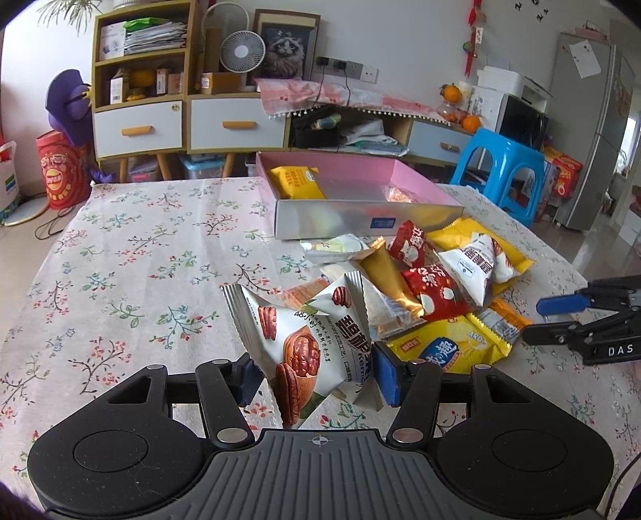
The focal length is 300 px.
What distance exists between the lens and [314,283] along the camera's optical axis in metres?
0.234

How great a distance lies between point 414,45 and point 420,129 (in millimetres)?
517

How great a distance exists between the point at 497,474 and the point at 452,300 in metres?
0.198

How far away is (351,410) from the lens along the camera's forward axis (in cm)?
17.6

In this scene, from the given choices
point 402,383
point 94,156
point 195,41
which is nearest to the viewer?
point 402,383

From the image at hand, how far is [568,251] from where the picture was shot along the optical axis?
1362mm

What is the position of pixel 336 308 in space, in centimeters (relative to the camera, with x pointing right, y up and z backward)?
(0.7, -1.5, -13.6)

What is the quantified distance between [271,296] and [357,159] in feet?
1.087

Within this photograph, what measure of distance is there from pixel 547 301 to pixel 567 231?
2123 millimetres

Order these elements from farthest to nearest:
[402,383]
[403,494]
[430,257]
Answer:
[430,257] > [402,383] > [403,494]

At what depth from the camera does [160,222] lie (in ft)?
1.068

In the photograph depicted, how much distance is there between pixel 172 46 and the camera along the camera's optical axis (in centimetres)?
70.4

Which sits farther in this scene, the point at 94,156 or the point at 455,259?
the point at 94,156

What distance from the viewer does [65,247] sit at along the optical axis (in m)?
0.258

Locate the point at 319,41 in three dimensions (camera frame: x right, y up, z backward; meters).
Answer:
(-0.011, 1.067, -1.049)

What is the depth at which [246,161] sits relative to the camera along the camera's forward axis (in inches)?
43.31

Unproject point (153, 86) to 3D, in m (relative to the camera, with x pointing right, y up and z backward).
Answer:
(-0.676, 0.762, -0.882)

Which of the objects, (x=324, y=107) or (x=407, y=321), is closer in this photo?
(x=407, y=321)

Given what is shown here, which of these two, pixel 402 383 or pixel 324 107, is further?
pixel 324 107

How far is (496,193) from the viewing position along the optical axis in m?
1.019

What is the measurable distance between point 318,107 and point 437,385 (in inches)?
45.50

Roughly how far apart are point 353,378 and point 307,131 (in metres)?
1.118

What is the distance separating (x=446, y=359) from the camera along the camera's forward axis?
0.189 meters
